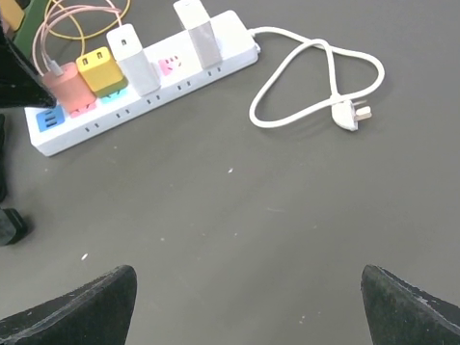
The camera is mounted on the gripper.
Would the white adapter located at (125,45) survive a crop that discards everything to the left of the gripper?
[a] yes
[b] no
b
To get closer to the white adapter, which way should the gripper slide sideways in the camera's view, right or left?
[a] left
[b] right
a
